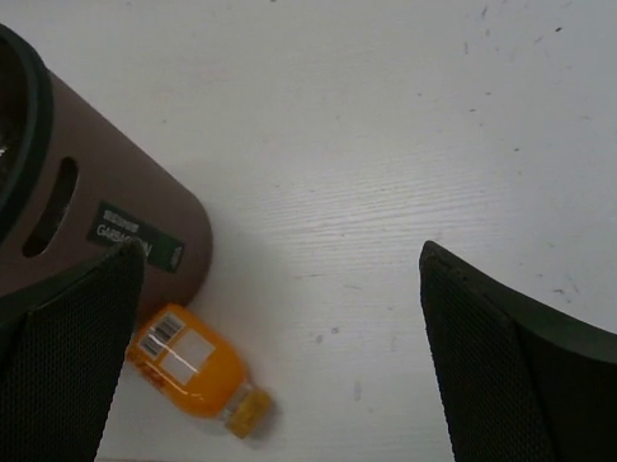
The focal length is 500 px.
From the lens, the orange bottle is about 38.7 centimeters away.
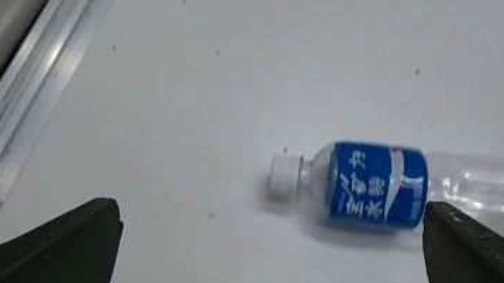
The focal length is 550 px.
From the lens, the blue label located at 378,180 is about 39.4 centimeters away.
